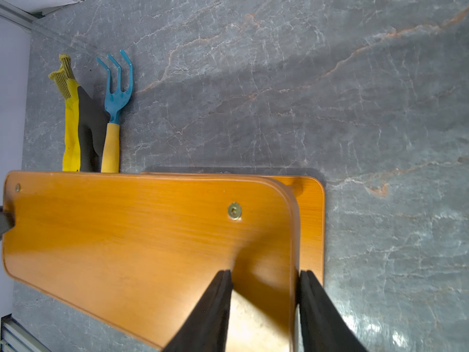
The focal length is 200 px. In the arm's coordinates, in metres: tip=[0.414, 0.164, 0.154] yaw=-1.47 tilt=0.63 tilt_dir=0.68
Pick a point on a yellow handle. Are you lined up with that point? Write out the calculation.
Yellow handle: at (111, 153)
Going straight down, the gripper lands at: (263, 283)
Gap right in the picture ≈ -0.329 m
Gap up in the picture ≈ 0.092 m
Picture right, in the arm's axes = (cos(yaw), sin(yaw)) = (cos(-1.47), sin(-1.47)) = (0.101, -0.995)
Picture up, in the arm's axes = (-sin(yaw), cos(yaw)) = (0.995, 0.101)
Move = gap right * picture right + gap up * picture up = -0.329 * (0.101, -0.995) + 0.092 * (0.995, 0.101) = (0.058, 0.337) m
New position = tip + move = (0.414, 0.164) + (0.058, 0.337) = (0.472, 0.501) m
Distance to move = sqrt(0.058^2 + 0.337^2) = 0.342 m
Lined up (within 0.02 m)? 0.342 >= 0.02, so no
